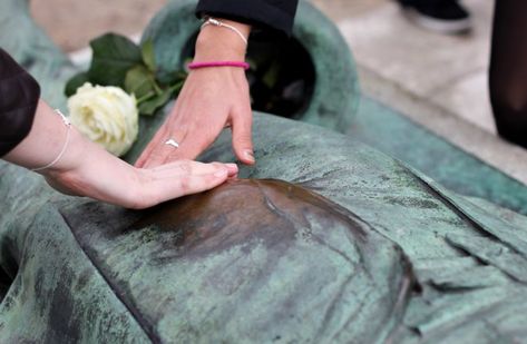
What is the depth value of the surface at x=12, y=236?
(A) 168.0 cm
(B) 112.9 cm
B
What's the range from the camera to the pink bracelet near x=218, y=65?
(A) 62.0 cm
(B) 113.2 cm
B
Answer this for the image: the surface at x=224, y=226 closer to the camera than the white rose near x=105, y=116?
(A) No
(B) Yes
B
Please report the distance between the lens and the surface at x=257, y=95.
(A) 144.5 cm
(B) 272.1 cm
A
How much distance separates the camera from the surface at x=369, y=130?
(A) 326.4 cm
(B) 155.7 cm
B
